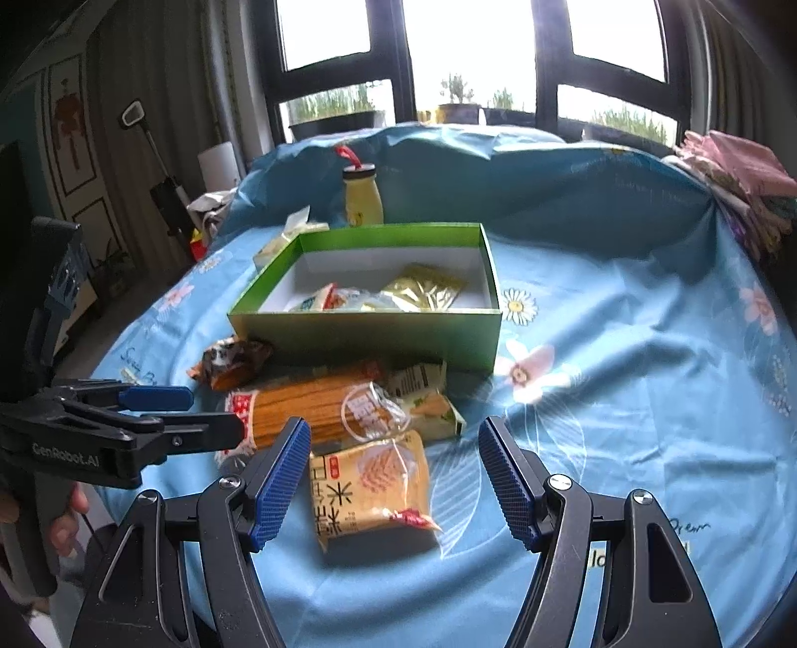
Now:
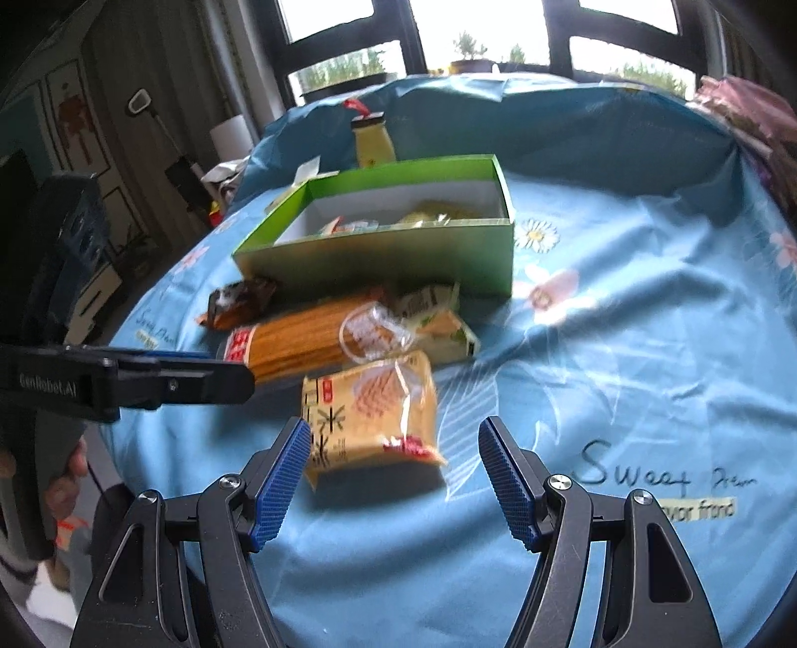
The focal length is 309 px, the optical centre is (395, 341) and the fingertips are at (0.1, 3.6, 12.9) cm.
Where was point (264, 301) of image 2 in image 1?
[259, 363]
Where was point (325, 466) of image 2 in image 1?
[337, 534]
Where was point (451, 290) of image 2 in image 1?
[440, 369]
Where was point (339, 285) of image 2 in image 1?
[333, 353]
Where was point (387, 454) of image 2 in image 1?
[391, 524]
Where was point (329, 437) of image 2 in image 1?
[339, 510]
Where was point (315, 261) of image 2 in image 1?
[310, 331]
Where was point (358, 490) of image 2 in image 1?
[364, 551]
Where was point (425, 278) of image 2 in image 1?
[415, 355]
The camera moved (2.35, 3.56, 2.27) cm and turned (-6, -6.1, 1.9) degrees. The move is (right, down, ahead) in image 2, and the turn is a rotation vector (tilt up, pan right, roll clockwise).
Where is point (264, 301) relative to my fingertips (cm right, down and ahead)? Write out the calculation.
In image 1: (259, 363)
Lens distortion: small
Corrected for the turn = (259, 363) rotated by (6, 6.1, -1.9) degrees = (297, 334)
Parallax in x = 297 − 264 = 33 px
Pixels from centre = 297 − 395 = -98 px
Depth = (focal length × move right − pixels from centre × move ahead) ÷ parallax = (309 × 2.35 − (-98) × 2.27) ÷ 33 = (726.15 − (-222.46)) ÷ 33 = 948.61 ÷ 33 = 28.7 cm
Right of the camera ≈ -13.1 cm
Down from the camera ≈ -4.0 cm
Offset = (right, down, depth) − fingertips = (-13.1, -4.0, 28.7) − (0.1, 3.6, 12.9) = (-13.2, -7.6, 15.8) cm
Would closing now pinch that exact spot? no
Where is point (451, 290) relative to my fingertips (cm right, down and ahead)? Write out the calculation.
In image 1: (440, 369)
Lens distortion: small
Corrected for the turn = (440, 369) rotated by (6, 6.1, -1.9) degrees = (474, 335)
Parallax in y = 335 − 290 = 45 px
Pixels from centre = 335 − 341 = -6 px
Depth = (focal length × move down − pixels from centre × move ahead) ÷ parallax = (309 × 3.56 − (-6) × 2.27) ÷ 45 = (1100.04 − (-13.62)) ÷ 45 = 1113.66 ÷ 45 = 24.7 cm
Right of the camera = (x − centre x) × depth ÷ focal length = (451 − 395) × 24.7 ÷ 309 = 4.5 cm
Down from the camera = (y − centre y) × depth ÷ focal length = (290 − 341) × 24.7 ÷ 309 = -4.1 cm
Offset = (right, down, depth) − fingertips = (4.5, -4.1, 24.7) − (0.1, 3.6, 12.9) = (4.4, -7.7, 11.8) cm
Would closing now pinch that exact spot? no
